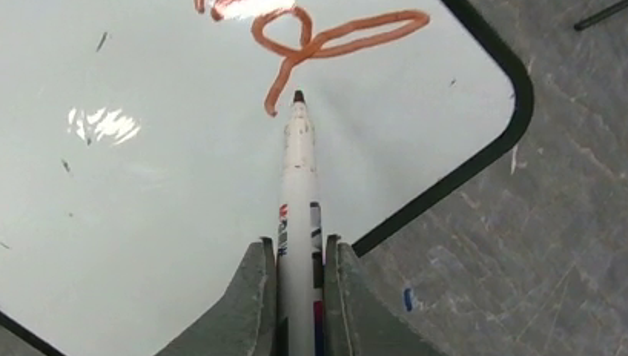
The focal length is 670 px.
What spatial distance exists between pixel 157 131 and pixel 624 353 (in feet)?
1.17

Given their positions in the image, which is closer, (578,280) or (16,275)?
(16,275)

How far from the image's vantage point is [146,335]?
0.27m

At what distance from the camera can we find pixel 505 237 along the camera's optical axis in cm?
38.8

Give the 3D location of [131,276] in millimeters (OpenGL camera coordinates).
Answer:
(-68, -37, -247)

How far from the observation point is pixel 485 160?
0.668 feet

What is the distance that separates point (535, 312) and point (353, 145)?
9.67 inches

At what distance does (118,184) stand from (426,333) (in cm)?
21.2

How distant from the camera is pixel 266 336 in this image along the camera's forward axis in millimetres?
89

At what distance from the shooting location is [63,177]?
0.22 m

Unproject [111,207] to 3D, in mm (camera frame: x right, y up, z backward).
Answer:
(-70, -10, -230)

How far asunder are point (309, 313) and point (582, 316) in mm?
363

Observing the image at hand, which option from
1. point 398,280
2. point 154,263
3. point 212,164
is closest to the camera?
point 212,164

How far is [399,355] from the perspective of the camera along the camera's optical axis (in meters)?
0.08

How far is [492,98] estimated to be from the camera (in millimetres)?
192

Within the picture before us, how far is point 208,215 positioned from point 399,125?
74 millimetres

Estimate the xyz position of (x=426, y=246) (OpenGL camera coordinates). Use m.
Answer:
(0.062, -0.038, -0.367)

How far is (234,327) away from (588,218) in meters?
0.37

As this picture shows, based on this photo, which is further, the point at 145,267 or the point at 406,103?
the point at 145,267

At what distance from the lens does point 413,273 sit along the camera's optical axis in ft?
1.20

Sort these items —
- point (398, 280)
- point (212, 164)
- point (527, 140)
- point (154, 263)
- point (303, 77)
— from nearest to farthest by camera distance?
point (303, 77) < point (212, 164) < point (154, 263) < point (398, 280) < point (527, 140)

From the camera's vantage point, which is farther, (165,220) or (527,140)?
(527,140)

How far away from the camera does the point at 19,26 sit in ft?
0.64
